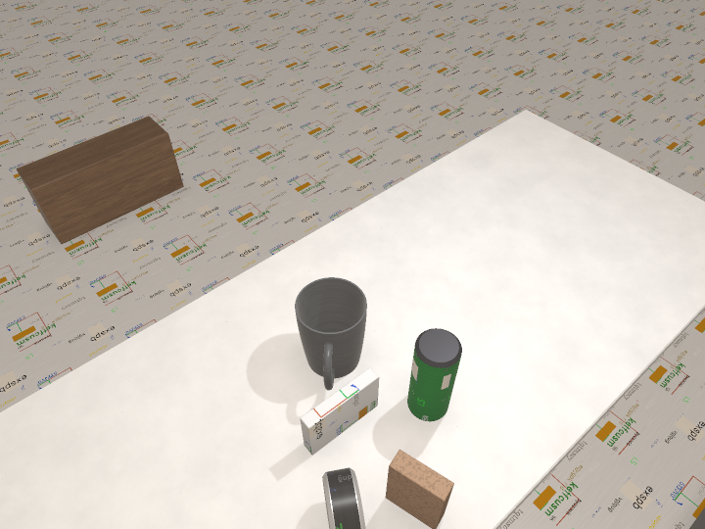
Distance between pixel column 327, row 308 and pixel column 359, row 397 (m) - 0.143 m
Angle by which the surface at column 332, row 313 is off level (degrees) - 85 deg
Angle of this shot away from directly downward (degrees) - 43 deg
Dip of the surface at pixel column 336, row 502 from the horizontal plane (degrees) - 5 deg
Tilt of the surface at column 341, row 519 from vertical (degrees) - 63 deg
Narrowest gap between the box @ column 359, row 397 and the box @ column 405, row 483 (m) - 0.088 m
